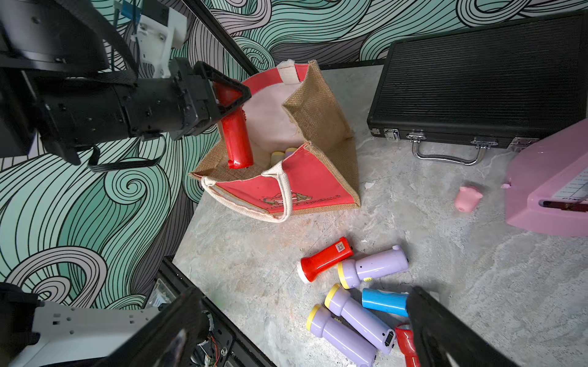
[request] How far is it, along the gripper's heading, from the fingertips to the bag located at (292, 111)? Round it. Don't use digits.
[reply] Twenty-nine centimetres.
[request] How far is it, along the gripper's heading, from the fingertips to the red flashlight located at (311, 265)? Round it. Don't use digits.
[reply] Twenty-five centimetres.
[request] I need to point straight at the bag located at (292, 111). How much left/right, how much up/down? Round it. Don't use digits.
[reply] One centimetre left, three centimetres up.
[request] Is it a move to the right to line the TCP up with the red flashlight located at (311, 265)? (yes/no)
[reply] Yes.
